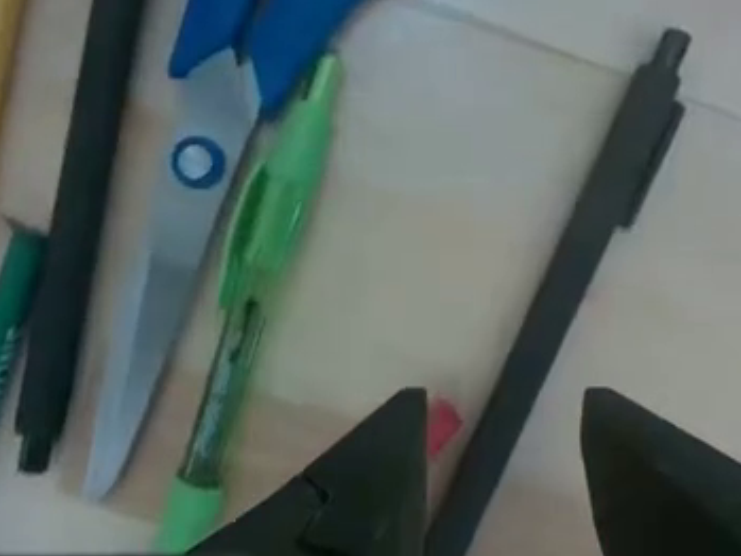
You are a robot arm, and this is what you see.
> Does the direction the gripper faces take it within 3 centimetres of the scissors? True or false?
False
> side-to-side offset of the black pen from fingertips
Right by 1.6 centimetres
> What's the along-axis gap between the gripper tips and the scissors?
~5.6 centimetres
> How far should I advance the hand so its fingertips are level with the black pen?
~4.9 centimetres
